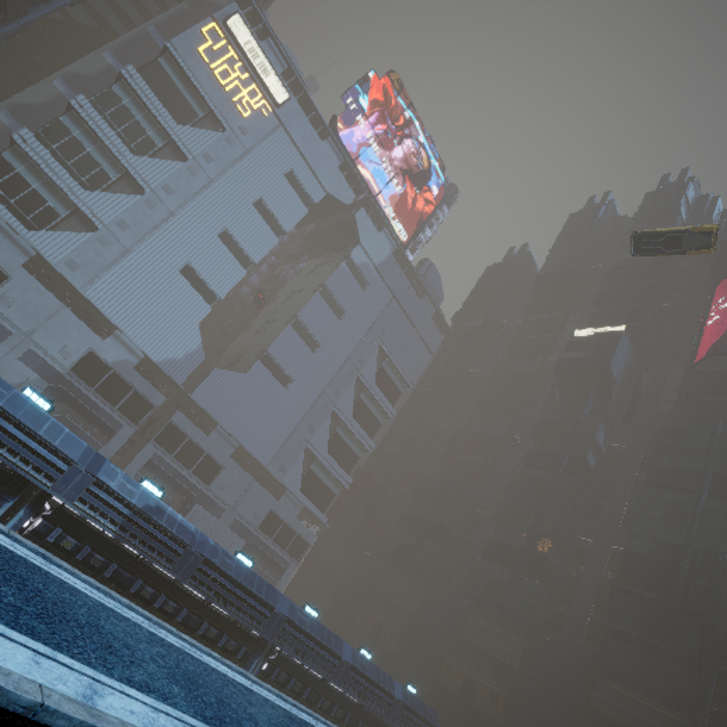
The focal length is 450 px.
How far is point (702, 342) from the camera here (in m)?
55.3

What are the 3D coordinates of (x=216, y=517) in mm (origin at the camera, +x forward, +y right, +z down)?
(45976, -15810, 16506)

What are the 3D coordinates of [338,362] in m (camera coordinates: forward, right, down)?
(57.65, -3.44, -0.07)

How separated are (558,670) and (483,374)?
42619 mm

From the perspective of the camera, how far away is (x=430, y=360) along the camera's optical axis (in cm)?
7472

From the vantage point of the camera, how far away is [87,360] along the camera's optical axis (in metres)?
38.4

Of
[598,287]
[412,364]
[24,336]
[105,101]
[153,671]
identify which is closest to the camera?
[153,671]

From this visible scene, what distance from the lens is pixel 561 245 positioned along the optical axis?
268ft

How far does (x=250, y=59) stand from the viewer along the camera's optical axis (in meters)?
49.9

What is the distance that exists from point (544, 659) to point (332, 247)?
53654 millimetres

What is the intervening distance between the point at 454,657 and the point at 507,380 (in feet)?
126

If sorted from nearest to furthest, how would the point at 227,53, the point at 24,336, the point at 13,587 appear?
the point at 13,587, the point at 24,336, the point at 227,53

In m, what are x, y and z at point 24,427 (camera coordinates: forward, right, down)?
(14.91, -12.06, 2.29)

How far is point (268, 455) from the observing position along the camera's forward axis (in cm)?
5025

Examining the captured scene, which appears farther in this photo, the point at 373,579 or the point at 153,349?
the point at 373,579

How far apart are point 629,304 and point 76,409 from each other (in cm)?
6588

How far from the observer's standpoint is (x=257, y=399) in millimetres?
49507

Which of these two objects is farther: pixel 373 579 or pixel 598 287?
pixel 598 287

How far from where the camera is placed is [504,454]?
59.2 metres

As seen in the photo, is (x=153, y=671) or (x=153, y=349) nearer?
(x=153, y=671)

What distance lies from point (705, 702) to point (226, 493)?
140 ft

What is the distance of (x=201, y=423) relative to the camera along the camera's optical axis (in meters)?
45.2

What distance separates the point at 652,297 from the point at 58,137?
68867 millimetres
